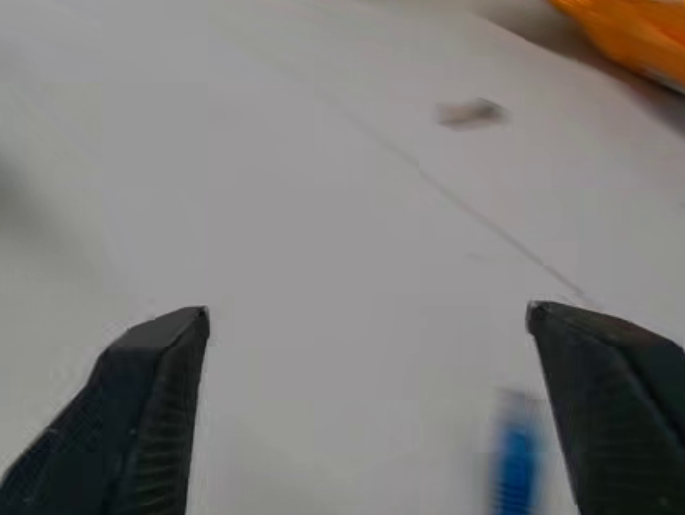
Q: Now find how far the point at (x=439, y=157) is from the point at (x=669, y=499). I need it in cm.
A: around 21.6 centimeters
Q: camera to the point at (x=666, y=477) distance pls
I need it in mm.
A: around 67 millimeters
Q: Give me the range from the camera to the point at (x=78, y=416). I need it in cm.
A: around 6.8 centimeters
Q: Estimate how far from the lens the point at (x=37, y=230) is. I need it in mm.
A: around 207 millimeters
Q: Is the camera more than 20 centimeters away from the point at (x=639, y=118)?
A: yes
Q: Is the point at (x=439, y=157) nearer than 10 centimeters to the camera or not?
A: no
